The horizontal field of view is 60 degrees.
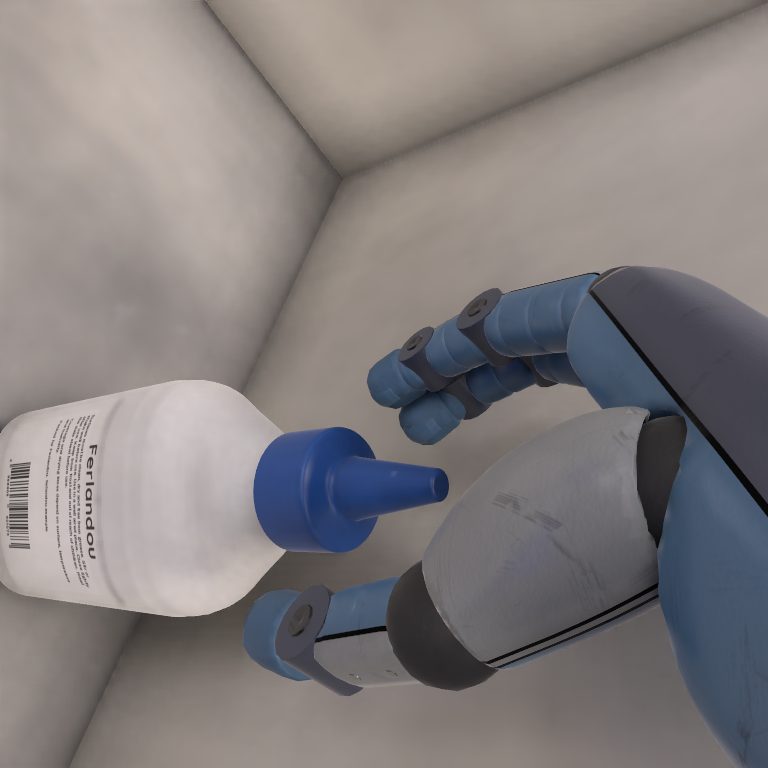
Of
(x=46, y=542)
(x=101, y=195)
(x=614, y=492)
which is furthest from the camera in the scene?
(x=101, y=195)

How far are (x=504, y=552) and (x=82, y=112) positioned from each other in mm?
275

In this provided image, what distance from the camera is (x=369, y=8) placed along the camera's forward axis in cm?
31.6

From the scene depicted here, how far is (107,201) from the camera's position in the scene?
0.280 metres

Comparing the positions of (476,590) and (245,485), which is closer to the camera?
(476,590)

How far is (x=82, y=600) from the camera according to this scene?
0.649 ft

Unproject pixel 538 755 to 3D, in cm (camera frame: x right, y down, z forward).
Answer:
(3.6, 8.5, 15.2)

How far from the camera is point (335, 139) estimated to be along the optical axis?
0.385 m

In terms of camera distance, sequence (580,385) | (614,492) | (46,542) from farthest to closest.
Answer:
1. (46,542)
2. (580,385)
3. (614,492)

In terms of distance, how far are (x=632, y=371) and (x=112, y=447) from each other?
0.141 m

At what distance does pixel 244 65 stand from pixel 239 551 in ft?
0.954

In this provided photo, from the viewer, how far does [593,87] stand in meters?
0.307

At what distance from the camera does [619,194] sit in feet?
0.825

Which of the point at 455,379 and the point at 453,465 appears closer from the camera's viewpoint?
the point at 455,379

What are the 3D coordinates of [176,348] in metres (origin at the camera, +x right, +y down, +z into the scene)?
(-0.094, -0.016, 0.298)

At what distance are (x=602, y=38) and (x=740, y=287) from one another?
164mm

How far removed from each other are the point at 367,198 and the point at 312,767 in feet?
0.932

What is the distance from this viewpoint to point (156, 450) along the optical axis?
169 mm

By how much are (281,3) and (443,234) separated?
0.472ft

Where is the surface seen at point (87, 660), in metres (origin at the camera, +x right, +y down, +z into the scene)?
(-0.112, 0.104, 0.249)

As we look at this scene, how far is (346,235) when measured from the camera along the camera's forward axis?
360mm

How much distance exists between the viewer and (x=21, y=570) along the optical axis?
0.209 metres

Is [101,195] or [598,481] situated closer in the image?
[598,481]
